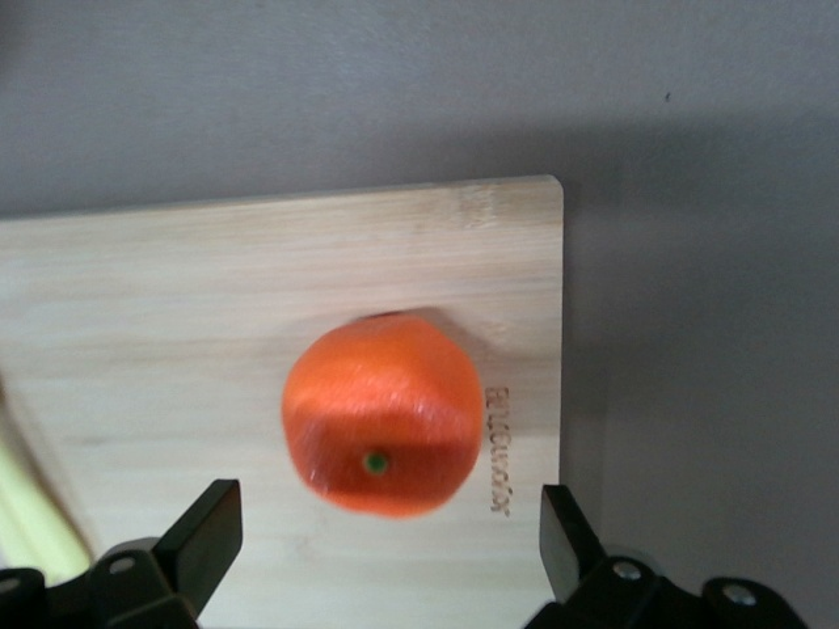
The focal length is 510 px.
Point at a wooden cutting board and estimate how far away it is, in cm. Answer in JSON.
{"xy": [155, 324], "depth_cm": 21.9}
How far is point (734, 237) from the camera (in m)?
0.20
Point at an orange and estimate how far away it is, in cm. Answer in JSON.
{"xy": [383, 399], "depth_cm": 16.3}
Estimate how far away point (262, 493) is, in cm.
25.0
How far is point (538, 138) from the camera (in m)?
0.19
